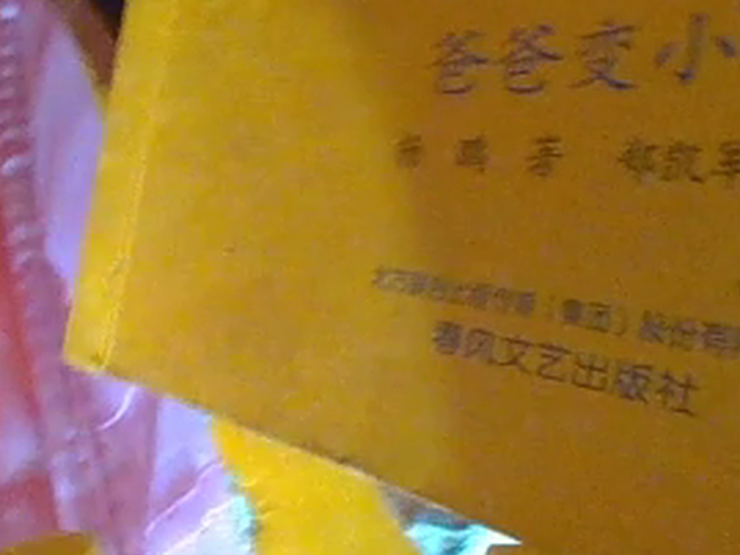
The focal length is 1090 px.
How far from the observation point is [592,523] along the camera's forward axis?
0.082 m

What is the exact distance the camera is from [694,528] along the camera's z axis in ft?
0.249

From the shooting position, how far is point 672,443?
0.077 m

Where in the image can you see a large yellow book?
(705,56)

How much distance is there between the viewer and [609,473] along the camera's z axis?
0.081 metres

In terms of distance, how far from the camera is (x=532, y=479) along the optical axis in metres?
0.087

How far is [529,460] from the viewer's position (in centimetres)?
8.7

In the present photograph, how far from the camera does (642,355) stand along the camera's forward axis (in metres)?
0.079

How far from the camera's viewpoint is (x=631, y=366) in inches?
3.15
